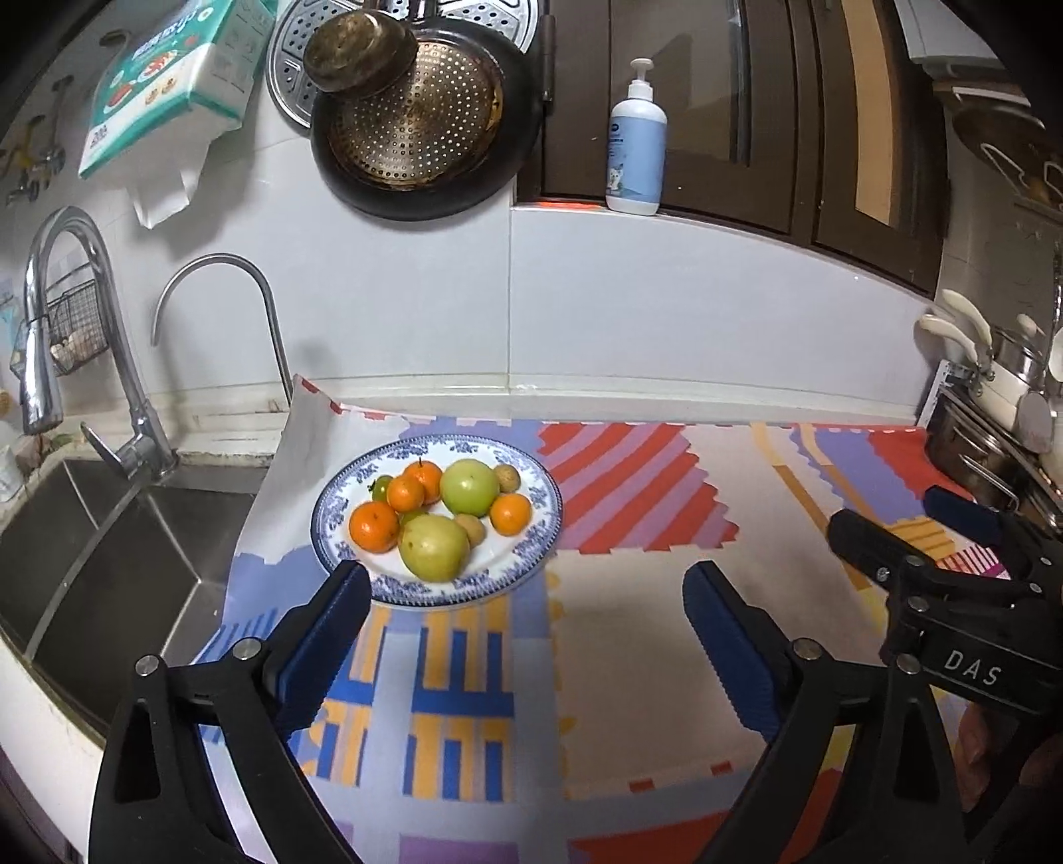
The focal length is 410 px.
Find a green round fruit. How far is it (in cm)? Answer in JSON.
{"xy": [470, 484], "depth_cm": 32.3}
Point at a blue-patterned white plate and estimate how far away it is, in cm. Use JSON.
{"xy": [499, 562], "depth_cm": 29.8}
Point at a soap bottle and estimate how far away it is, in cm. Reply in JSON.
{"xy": [636, 124], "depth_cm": 30.2}
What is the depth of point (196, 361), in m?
0.423
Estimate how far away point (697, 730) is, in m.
0.190
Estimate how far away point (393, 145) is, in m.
0.275
